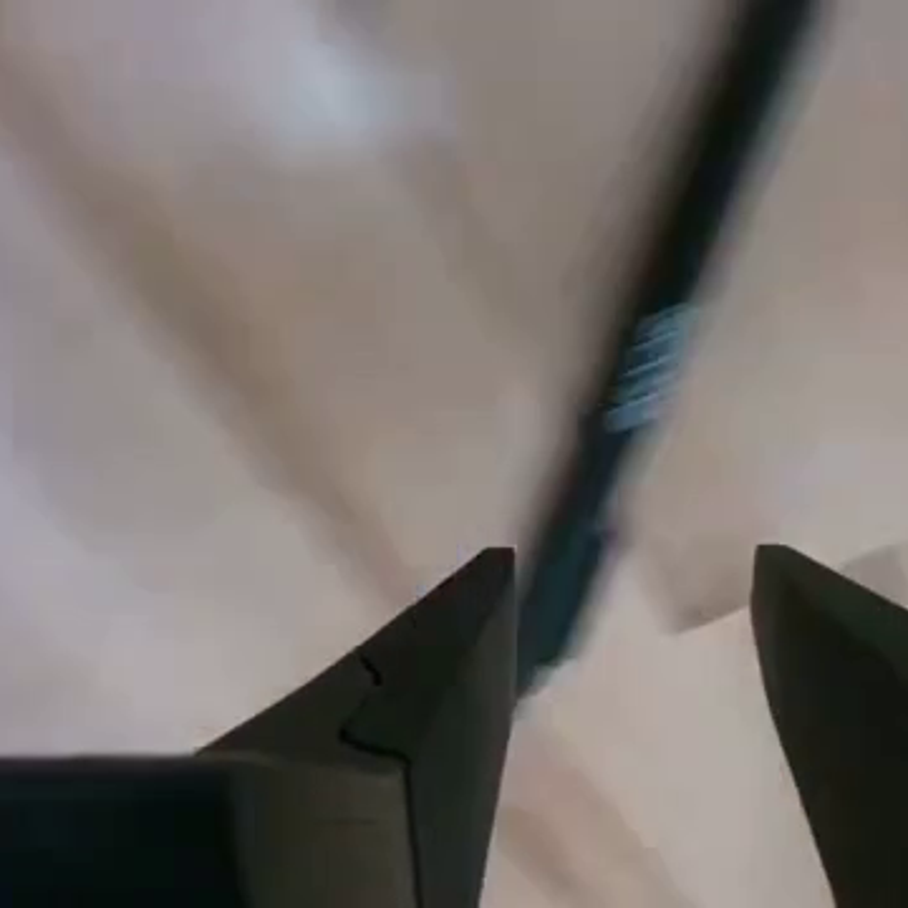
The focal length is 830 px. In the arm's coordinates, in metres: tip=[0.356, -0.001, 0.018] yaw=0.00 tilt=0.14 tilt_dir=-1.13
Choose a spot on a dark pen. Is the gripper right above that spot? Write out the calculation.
Dark pen: pixel (639, 379)
Where the gripper would land: (630, 493)
Offset right in the image ~ 0.000 m
Offset up in the image ~ 0.022 m
Image right, in the arm's axes = (cos(yaw), sin(yaw)) = (cos(0.00), sin(0.00)) = (1.000, 0.000)
Image up, in the arm's axes = (-sin(yaw), cos(yaw)) = (0.000, 1.000)
Move = offset right * image right + offset up * image up = 0.000 * (1.000, 0.000) + 0.022 * (0.000, 1.000) = (0.000, 0.022) m
Target = tip + move = (0.356, -0.001) + (0.000, 0.022) = (0.356, 0.021) m
Length of the move = sqrt(0.000**2 + 0.022**2) = 0.022 m
Lined up (within 0.02 m)? 0.022 >= 0.02, so no
